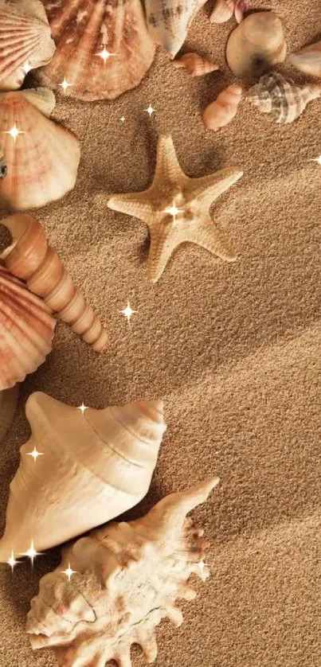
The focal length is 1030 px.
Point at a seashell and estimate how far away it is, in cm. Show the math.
Pixel: (256, 44)
Edges: (236, 76), (275, 14)
Size in the image = √((275 − 236)² + (76 − 14)²) = 73 px
Actual size ≈ 4.3 cm
Depth = focal length × actual size / size in the image = 1030 × 4.3 / 73 = 60.7 cm
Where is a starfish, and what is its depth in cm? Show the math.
Pixel: (178, 208)
Edges: (158, 278), (170, 137)
Size in the image = √((170 − 158)² + (278 − 137)²) = 142 px
Actual size ≈ 8.2 cm
Depth = focal length × actual size / size in the image = 1030 × 8.2 / 142 = 59.5 cm
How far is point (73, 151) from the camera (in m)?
0.597
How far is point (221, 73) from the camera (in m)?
0.614
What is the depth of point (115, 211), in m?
0.601
